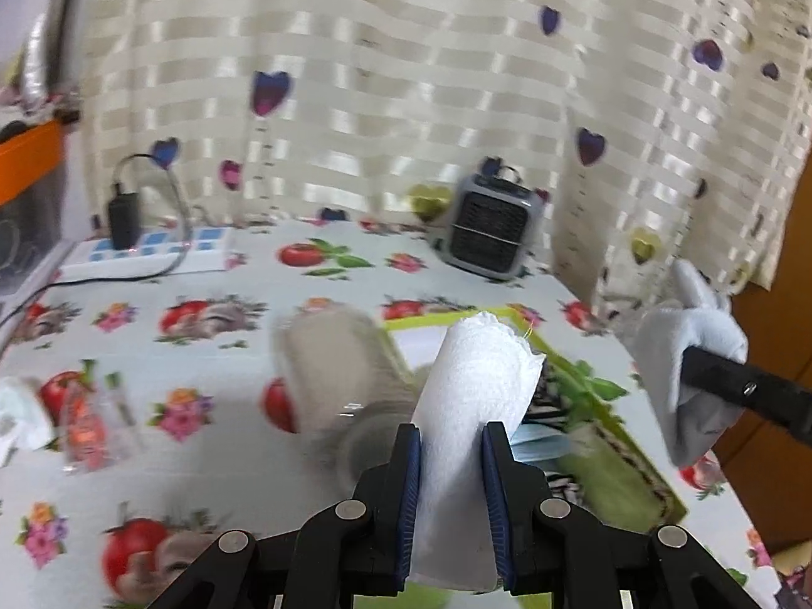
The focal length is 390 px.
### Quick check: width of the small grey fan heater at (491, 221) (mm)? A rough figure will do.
around 117 mm

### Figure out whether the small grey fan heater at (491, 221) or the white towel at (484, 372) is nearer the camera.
the white towel

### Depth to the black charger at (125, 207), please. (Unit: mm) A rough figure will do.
around 331 mm

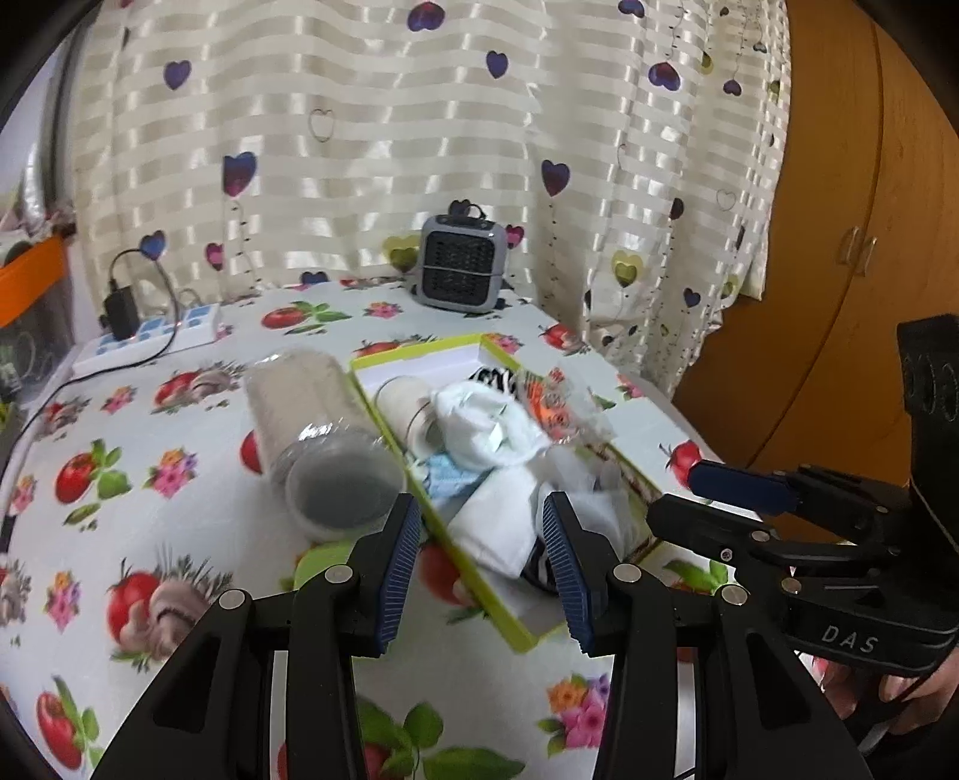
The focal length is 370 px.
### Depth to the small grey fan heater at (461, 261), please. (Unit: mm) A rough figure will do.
around 467 mm

